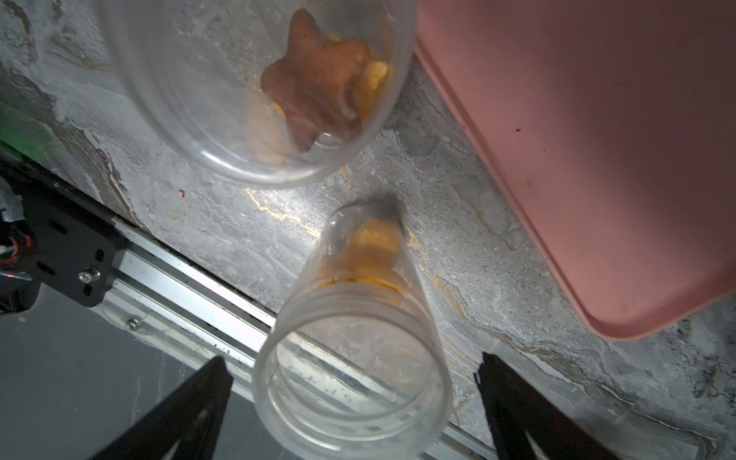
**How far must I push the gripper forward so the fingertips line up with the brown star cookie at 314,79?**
5.3 cm ahead.

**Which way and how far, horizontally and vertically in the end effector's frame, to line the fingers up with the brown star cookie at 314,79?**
You'd move 1.8 cm left and 9.0 cm up.

